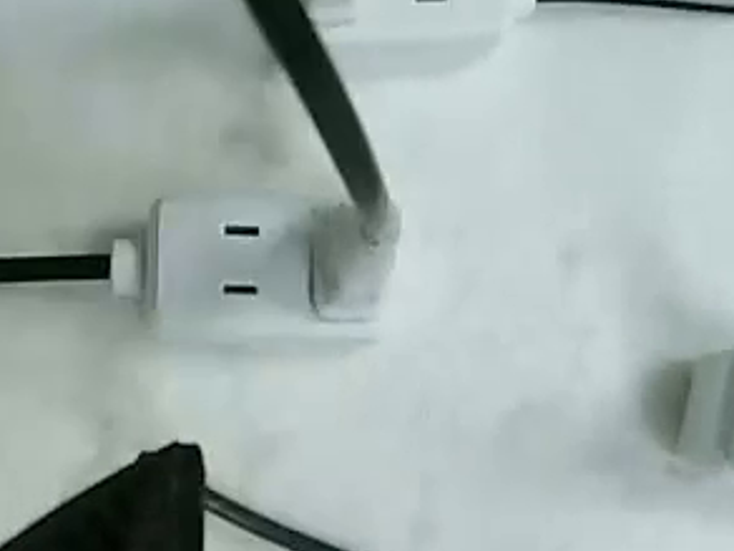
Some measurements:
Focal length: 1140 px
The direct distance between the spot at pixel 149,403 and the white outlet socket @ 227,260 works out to 1.3 inches.
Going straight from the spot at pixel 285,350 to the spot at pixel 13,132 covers 2.9 inches.
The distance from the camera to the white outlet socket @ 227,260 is 8.7 inches.
